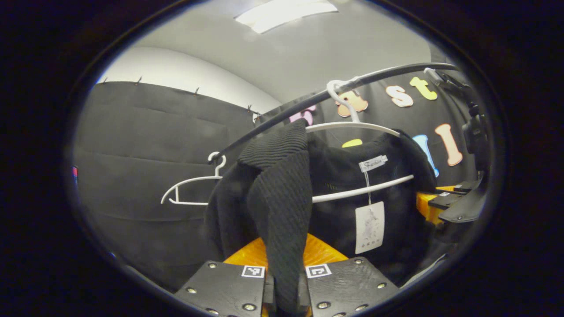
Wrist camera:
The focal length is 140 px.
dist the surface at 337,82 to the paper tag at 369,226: 27.9 cm
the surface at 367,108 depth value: 82.0 cm
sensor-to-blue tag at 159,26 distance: not visible
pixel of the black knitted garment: 339,185
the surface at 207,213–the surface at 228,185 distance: 5.1 cm
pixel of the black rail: 282,116
